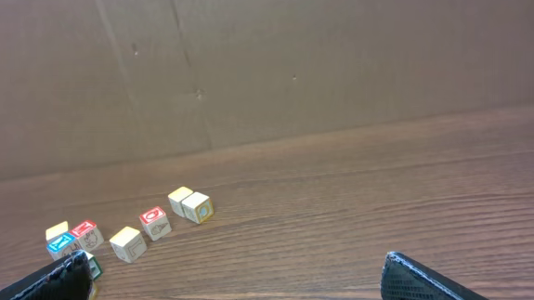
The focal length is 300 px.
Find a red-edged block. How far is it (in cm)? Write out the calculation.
Position in the image: (86, 233)
Edge pixels: (80, 224), (97, 246)
Size in pixels = √((97 - 80)² + (246 - 224)²) = 28 px
Physical size ≈ 4.0 cm
Distance = focal length · physical size / size in pixels = 300 · 4.0 / 28 = 42.9 cm
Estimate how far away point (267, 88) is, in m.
0.594
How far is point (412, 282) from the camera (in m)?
0.079
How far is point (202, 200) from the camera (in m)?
0.431
